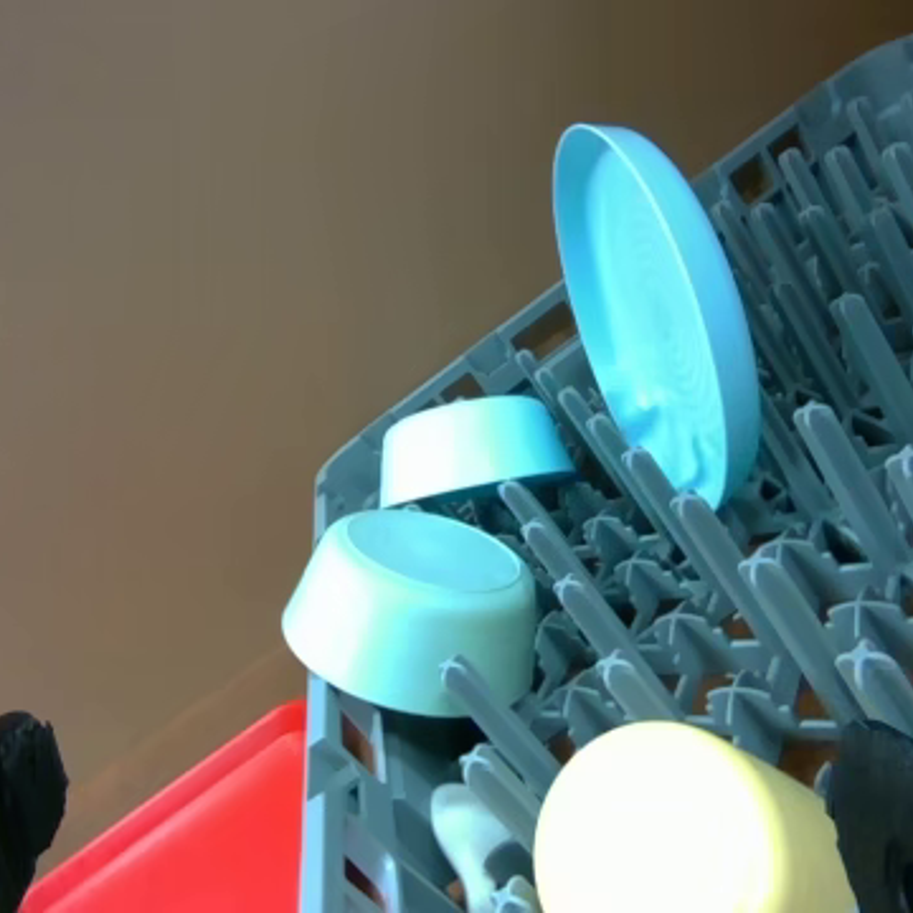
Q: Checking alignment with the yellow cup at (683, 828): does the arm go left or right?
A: right
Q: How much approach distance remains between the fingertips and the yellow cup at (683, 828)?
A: 62 millimeters
